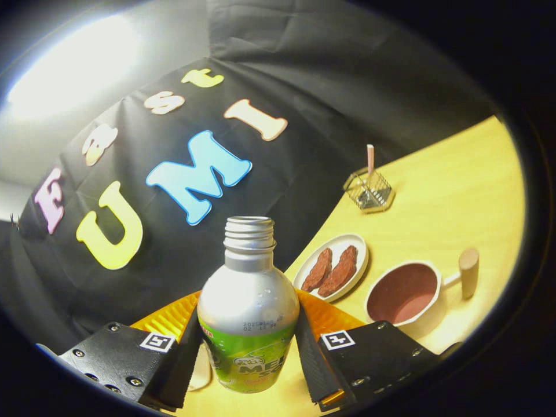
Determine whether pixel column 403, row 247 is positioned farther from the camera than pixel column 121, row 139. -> No
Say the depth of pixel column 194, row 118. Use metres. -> 0.685 metres
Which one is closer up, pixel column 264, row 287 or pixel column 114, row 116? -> Pixel column 264, row 287
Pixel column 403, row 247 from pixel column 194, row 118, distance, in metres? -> 0.881 metres
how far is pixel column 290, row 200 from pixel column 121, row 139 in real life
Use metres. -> 0.789 metres
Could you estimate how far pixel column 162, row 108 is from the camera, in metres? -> 0.660 metres
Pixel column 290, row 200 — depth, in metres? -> 0.692 metres
